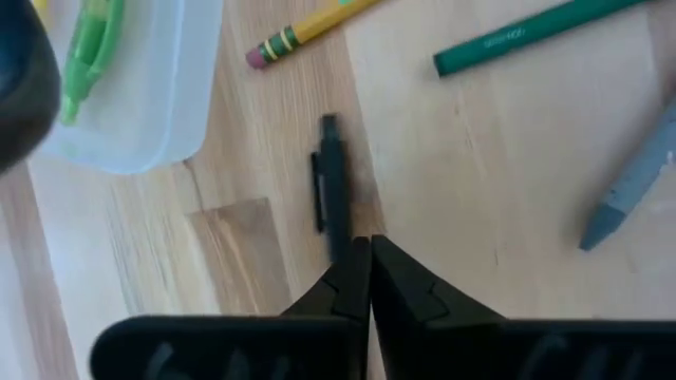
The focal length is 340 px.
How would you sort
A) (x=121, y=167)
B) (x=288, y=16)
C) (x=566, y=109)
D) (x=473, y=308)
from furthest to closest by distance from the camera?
1. (x=121, y=167)
2. (x=288, y=16)
3. (x=566, y=109)
4. (x=473, y=308)

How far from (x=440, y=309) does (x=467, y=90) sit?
8.0 centimetres

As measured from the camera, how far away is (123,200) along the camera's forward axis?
0.523 ft

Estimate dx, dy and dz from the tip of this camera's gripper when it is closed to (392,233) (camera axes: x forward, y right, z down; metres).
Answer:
(0.015, 0.009, -0.004)

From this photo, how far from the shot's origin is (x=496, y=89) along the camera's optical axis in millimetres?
111

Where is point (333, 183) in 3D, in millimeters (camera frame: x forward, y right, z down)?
(126, -3, -4)

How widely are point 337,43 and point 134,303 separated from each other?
0.150 m

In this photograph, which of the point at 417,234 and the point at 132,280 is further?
the point at 132,280

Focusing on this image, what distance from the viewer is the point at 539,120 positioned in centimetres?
10.8

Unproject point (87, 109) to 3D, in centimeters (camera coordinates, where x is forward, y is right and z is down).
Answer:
(15.4, -11.5, -3.8)

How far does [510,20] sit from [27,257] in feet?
0.819

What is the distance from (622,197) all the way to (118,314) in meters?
0.212

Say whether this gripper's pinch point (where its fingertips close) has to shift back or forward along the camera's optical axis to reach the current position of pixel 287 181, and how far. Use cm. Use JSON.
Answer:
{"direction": "forward", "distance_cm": 2.5}

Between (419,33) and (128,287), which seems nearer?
(419,33)

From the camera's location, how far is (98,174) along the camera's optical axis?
0.162 metres

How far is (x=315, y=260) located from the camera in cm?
13.4

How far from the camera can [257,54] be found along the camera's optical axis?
130mm

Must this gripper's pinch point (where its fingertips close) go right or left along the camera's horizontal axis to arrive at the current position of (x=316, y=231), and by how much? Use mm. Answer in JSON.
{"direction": "left", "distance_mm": 19}

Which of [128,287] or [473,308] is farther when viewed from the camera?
[128,287]

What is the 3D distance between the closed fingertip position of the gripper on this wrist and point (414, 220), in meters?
0.023

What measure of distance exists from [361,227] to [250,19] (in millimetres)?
92

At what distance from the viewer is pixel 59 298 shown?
0.581 feet

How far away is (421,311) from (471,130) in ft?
0.242

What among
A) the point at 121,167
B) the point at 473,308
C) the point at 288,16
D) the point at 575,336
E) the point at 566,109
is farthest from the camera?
the point at 121,167

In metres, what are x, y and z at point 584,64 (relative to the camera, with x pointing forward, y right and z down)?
(0.104, 0.075, -0.039)

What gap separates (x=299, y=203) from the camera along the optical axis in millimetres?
134

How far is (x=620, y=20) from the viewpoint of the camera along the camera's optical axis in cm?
10.0
